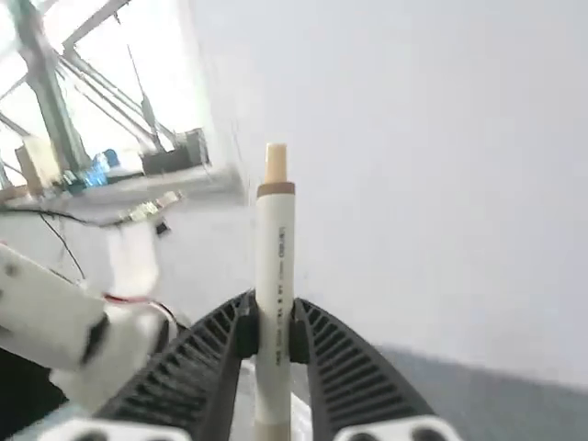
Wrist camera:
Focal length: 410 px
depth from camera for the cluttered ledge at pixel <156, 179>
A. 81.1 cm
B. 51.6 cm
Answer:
A
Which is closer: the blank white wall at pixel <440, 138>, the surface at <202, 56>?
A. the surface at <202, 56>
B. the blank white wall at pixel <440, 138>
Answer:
B
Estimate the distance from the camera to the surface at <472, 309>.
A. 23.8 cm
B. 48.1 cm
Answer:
B
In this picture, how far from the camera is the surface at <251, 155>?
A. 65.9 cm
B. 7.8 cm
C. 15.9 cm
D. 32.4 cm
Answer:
A
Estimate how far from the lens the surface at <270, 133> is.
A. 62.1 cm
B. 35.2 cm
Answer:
A
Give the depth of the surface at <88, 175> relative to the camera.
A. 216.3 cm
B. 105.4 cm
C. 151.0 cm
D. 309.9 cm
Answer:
B
